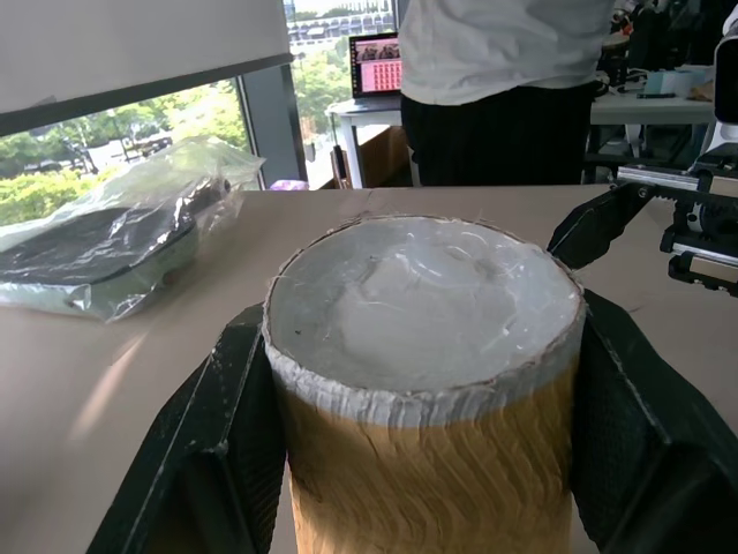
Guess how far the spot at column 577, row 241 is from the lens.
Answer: 198 mm
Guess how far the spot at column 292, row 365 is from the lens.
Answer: 68 mm
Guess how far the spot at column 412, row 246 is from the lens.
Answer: 91 mm
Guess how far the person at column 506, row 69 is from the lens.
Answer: 728 mm
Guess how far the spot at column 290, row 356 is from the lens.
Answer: 69 mm
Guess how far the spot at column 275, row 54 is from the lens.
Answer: 1257 mm
